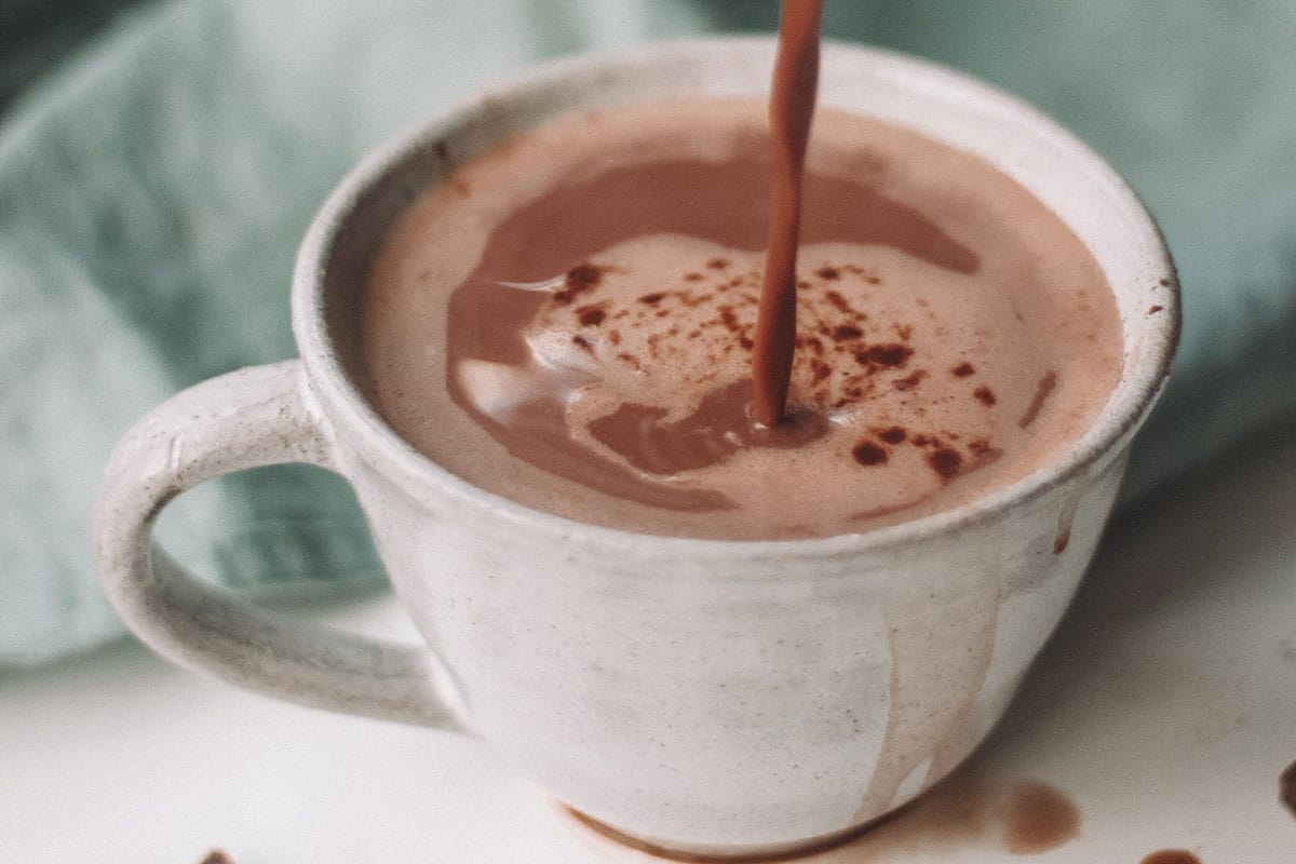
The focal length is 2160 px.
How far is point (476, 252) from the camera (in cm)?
25.1
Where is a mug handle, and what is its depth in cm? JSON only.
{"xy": [216, 615], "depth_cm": 23.4}
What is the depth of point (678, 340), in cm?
23.5
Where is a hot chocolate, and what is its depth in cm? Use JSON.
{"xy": [662, 300], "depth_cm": 24.1}
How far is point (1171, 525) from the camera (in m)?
0.279
